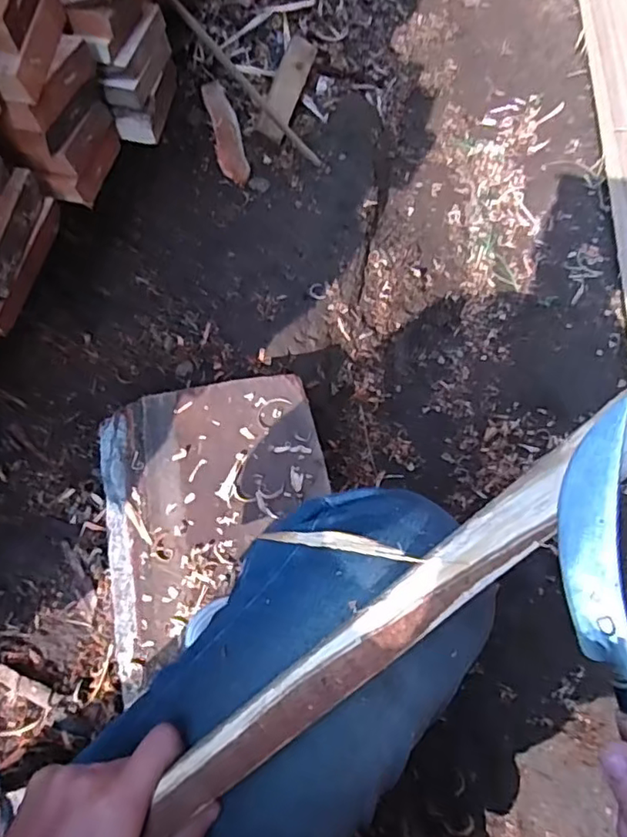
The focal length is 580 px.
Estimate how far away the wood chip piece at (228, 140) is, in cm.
115.5
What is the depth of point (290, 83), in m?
1.134
